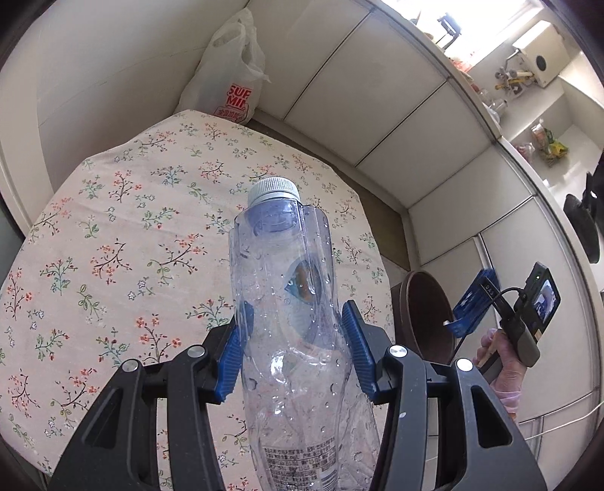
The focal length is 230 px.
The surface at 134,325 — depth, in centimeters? 19.6 centimetres
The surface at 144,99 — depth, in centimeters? 43.9 centimetres
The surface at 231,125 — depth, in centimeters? 43.8 centimetres
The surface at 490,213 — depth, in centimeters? 69.6 centimetres
